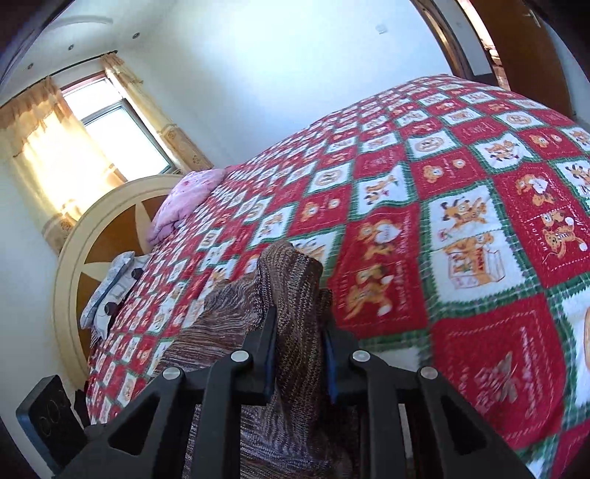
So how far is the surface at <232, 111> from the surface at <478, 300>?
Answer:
240.0 cm
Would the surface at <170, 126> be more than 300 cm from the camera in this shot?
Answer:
no
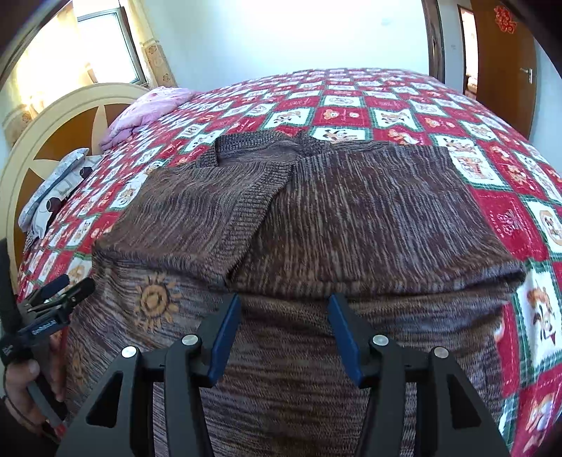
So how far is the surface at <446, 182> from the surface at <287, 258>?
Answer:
16.3 cm
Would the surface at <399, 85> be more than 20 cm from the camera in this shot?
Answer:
yes
